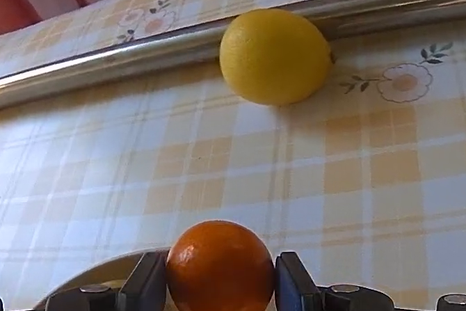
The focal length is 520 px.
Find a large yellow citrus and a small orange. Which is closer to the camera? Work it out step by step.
Large yellow citrus: pixel (277, 58), depth ≈ 27.0 cm
Small orange: pixel (218, 265), depth ≈ 12.8 cm
Compare the depths: 12.8 < 27.0
Closer: small orange
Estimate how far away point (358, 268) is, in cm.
22.1
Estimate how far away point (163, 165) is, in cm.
31.4
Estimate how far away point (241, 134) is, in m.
0.303
